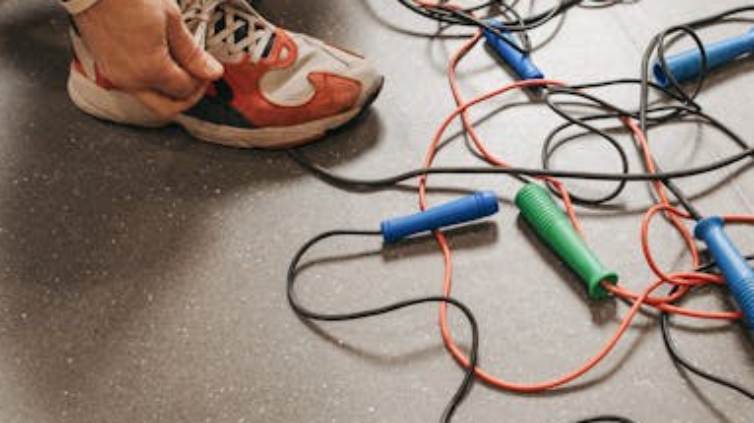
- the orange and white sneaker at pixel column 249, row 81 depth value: 95.2 cm
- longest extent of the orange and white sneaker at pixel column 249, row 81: 28.9 cm
